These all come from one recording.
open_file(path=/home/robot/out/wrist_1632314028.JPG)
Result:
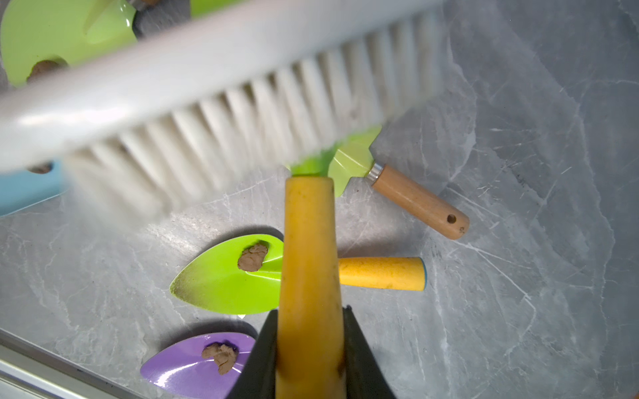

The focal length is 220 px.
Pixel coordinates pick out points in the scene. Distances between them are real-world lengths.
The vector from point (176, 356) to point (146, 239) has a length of 0.104 m.
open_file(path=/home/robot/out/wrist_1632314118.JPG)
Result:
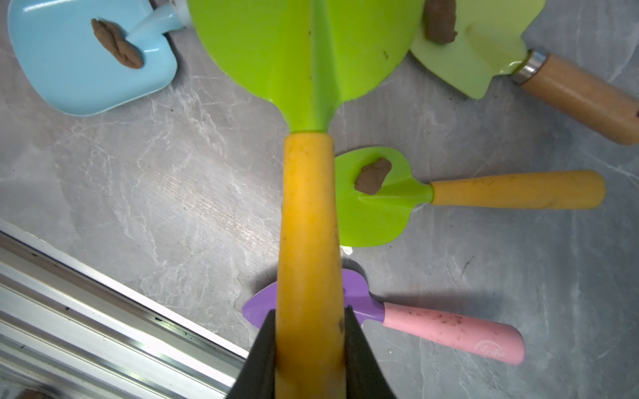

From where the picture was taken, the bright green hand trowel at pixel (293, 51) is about 0.072 m away.
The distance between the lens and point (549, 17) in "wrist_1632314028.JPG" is 0.192 m.
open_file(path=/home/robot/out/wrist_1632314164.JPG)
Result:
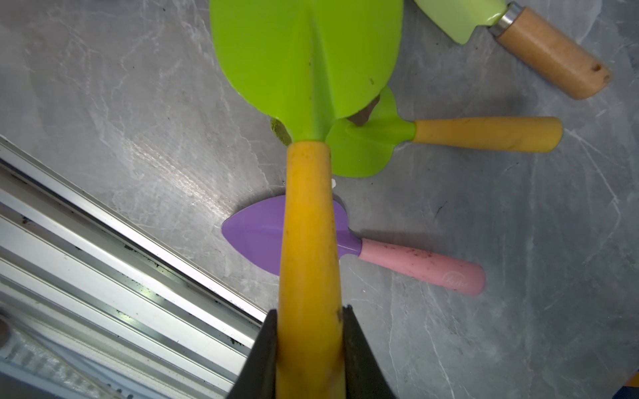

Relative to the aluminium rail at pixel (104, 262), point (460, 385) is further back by 0.069 m.
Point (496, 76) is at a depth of 0.189 m.
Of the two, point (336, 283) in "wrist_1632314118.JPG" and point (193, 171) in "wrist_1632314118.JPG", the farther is point (193, 171) in "wrist_1632314118.JPG".
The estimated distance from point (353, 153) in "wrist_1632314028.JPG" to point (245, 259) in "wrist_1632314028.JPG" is 0.127 m.
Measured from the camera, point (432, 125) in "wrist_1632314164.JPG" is 0.175 m away.
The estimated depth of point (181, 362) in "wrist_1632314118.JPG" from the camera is 0.201 m.
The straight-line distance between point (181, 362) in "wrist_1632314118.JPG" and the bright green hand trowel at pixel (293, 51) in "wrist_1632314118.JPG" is 0.250 m.
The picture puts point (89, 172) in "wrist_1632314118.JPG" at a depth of 0.163 m.
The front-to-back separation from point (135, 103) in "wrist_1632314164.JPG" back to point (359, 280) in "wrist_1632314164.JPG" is 0.050 m.
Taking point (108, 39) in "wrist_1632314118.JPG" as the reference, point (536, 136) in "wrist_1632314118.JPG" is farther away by 0.036 m.
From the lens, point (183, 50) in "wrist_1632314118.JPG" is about 0.151 m away.
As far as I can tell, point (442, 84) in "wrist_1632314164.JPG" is 0.186 m from the camera.
